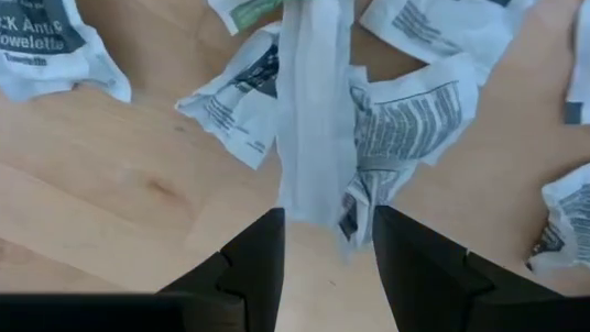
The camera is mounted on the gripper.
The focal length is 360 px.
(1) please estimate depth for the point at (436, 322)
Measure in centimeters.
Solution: That's 6.9 cm.
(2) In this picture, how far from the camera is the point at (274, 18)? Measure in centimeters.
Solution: 11.8 cm or so.
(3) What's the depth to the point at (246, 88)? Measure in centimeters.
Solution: I'd estimate 12.2 cm.
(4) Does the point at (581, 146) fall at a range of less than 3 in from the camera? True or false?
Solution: False
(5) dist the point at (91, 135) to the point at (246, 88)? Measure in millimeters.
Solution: It's about 72 mm.
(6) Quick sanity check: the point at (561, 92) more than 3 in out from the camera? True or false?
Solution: True
